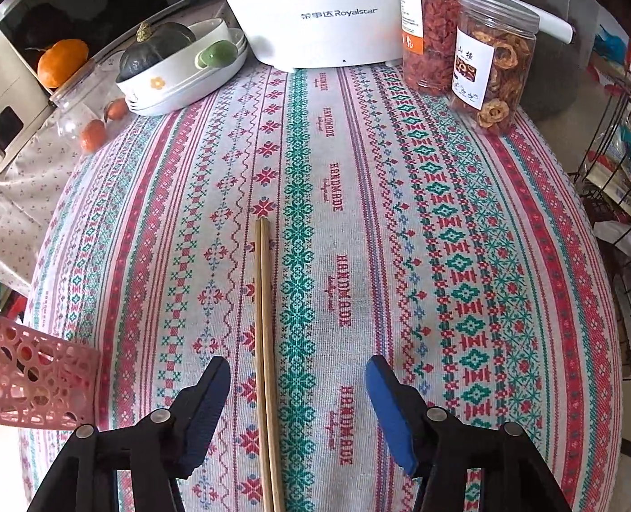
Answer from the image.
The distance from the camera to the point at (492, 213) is 14.8 cm.
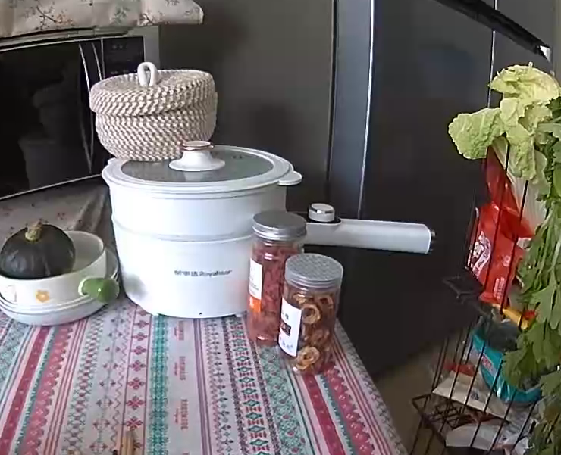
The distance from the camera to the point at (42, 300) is 48.9 cm.
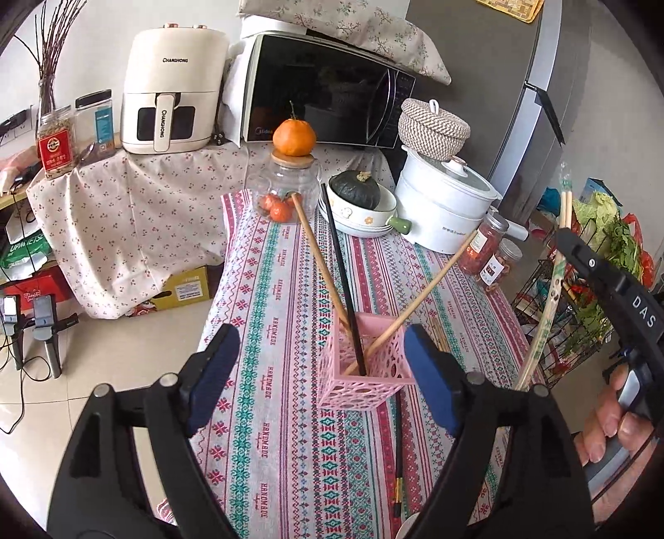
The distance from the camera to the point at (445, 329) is 37.7 cm.
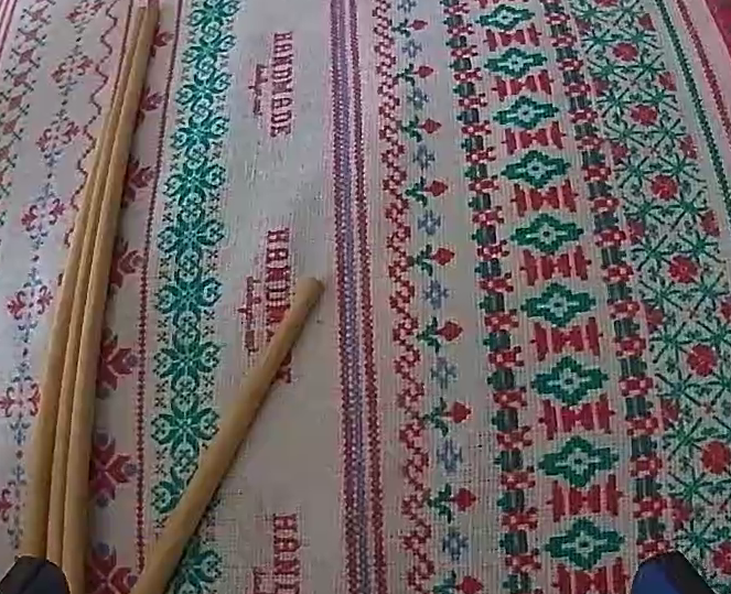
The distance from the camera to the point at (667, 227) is 14.9 cm.
